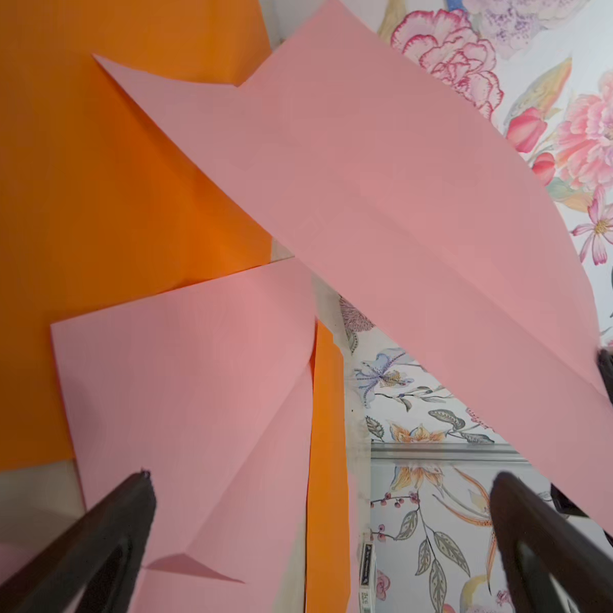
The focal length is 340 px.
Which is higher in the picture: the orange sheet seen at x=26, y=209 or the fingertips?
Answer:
The orange sheet seen at x=26, y=209.
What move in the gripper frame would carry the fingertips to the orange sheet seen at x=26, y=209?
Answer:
Left 0.081 m, up 0.066 m and forward 0.031 m.
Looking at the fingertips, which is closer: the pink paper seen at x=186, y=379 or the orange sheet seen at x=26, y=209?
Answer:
The pink paper.
